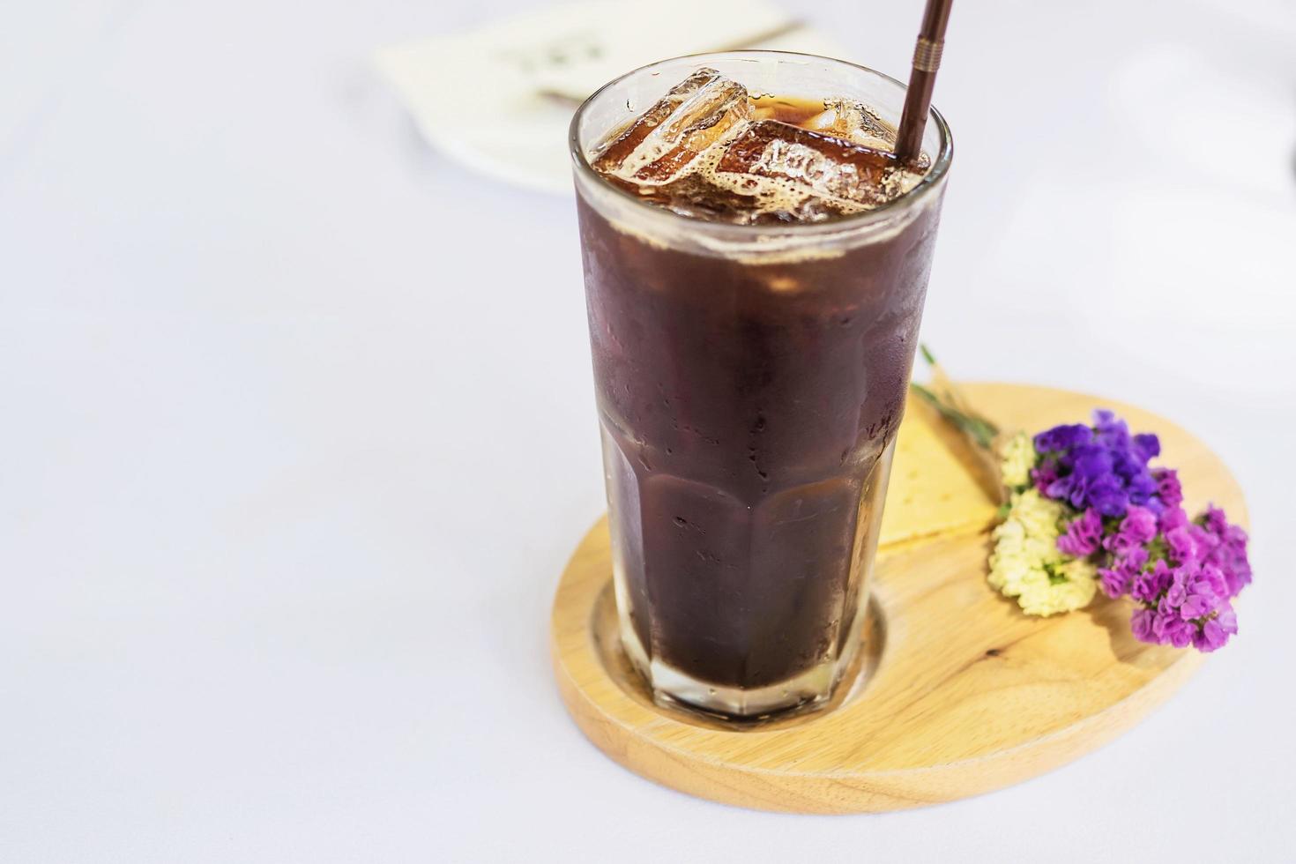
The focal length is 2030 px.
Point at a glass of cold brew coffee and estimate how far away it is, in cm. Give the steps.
Position in the image: (748, 358)
Edge pixels: (738, 715), (758, 52)
Apparent size = sqrt((758 - 738)**2 + (715 - 52)**2) = 663 px
Real size ~ 15.2 cm
Distance from the camera = focal length * real size / apparent size = 2030 * 15.2 / 663 = 46.5 cm
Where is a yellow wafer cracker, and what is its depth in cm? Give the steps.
Position in the image: (932, 483)
Edge pixels: (920, 399), (939, 535)
Apparent size = sqrt((939 - 920)**2 + (535 - 399)**2) = 137 px
Real size ~ 3.9 cm
Distance from the camera = focal length * real size / apparent size = 2030 * 3.9 / 137 = 57.8 cm
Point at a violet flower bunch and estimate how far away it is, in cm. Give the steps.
Position in the image: (1141, 532)
Edge pixels: (1053, 429), (1229, 636)
Apparent size = sqrt((1229 - 1053)**2 + (636 - 429)**2) = 272 px
Real size ~ 7.0 cm
Distance from the camera = focal length * real size / apparent size = 2030 * 7.0 / 272 = 52.2 cm
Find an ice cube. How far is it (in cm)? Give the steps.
Position in the image: (813, 163)
Edge pixels: (728, 144), (896, 182)
Apparent size = sqrt((896 - 728)**2 + (182 - 144)**2) = 172 px
Real size ~ 3.9 cm
Distance from the camera = focal length * real size / apparent size = 2030 * 3.9 / 172 = 46.0 cm
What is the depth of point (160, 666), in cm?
54.3
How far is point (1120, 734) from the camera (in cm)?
51.6
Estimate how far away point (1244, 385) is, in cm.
64.7
